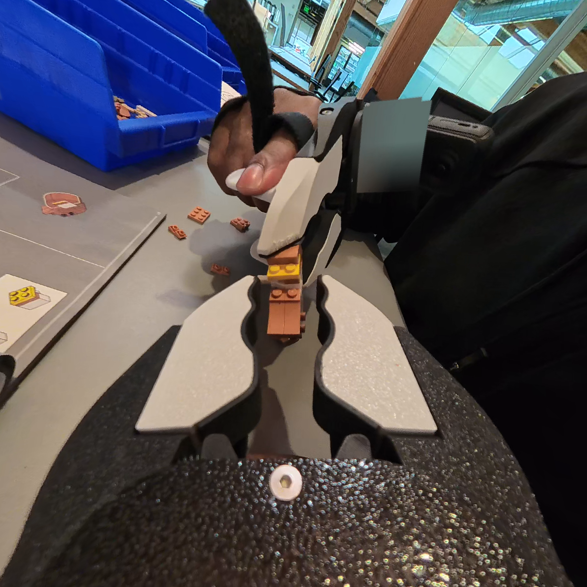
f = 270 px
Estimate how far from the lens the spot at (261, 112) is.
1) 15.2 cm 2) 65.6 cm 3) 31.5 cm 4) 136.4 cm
1

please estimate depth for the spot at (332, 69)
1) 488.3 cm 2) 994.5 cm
1

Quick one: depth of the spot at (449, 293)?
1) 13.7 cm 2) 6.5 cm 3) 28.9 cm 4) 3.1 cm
3

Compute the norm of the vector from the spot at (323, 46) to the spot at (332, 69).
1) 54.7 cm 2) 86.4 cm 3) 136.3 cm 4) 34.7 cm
4

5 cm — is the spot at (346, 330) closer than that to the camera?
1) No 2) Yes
1

